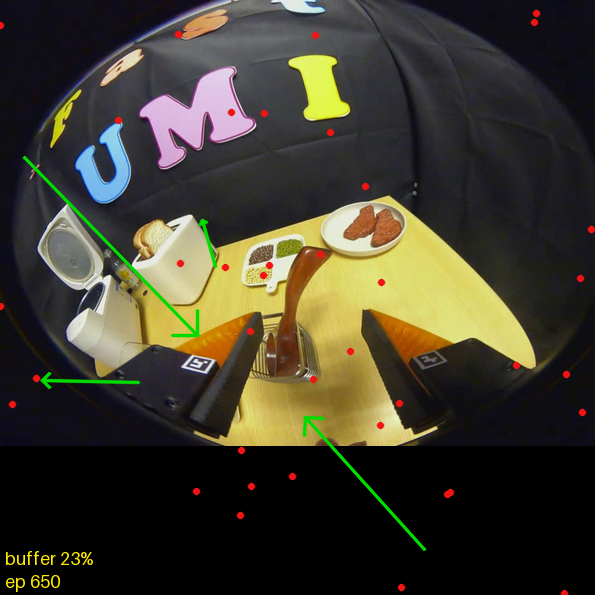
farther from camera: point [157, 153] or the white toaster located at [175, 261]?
Seen from the camera, of point [157, 153] and the white toaster located at [175, 261] the further one is point [157, 153].

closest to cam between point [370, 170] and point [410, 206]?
Of point [370, 170] and point [410, 206], the lower depth value goes to point [370, 170].

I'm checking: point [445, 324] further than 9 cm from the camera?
yes

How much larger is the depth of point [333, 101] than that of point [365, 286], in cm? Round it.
Relative to point [365, 286], point [333, 101] is further back by 20 cm.

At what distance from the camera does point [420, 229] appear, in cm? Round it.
The distance between the lens and point [420, 229] is 40 cm.

